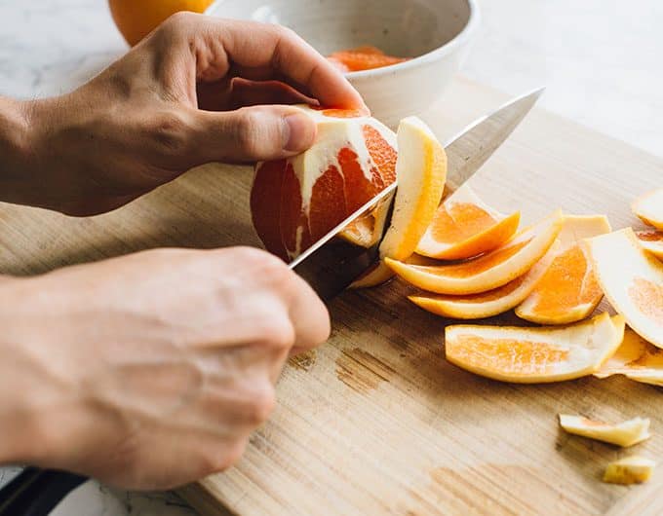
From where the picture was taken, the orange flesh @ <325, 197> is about 0.549 m away.
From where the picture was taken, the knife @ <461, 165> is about 0.591 m away.
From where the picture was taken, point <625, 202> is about 0.619 m away.
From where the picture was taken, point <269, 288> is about 0.452 m away.
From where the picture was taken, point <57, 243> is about 0.609 m away.
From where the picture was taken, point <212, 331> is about 0.437 m away.
